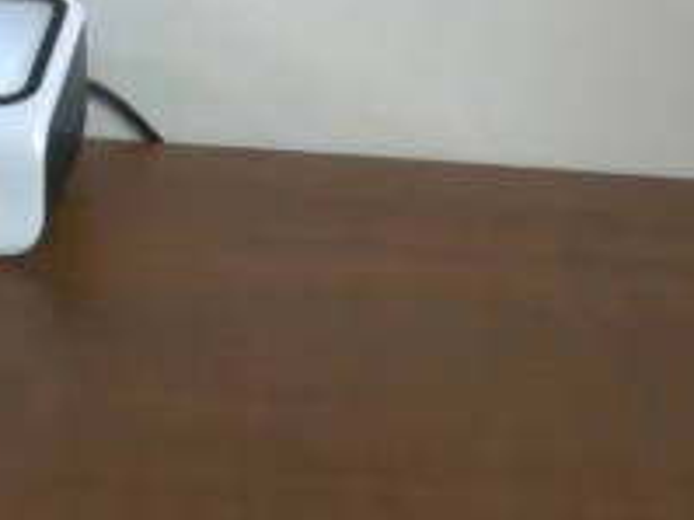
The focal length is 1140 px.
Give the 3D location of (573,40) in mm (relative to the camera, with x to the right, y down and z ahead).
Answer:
(118, -115, 599)

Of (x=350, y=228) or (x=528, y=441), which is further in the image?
(x=350, y=228)

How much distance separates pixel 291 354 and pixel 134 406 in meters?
0.07

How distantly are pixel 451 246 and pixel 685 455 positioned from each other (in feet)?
0.56

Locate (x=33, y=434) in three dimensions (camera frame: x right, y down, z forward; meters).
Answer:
(-0.109, 0.061, 0.390)

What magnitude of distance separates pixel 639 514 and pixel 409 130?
297 mm

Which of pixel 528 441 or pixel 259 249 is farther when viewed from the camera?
pixel 259 249

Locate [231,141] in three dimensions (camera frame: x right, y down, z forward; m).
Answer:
(-0.064, -0.065, 0.627)

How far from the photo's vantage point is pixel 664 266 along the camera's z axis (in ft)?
1.76

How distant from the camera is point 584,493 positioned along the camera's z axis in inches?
15.18

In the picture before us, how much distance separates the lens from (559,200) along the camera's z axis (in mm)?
598

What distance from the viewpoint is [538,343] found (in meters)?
0.47

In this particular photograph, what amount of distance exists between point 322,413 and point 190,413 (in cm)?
4.8

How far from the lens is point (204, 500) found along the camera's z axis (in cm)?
36.8

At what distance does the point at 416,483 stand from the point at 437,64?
11.25 inches

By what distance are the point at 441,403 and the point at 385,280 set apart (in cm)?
9.3

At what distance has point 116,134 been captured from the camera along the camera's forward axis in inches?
24.50

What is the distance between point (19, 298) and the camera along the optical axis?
47.0 cm

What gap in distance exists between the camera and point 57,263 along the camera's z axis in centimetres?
49.6

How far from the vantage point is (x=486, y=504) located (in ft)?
1.24
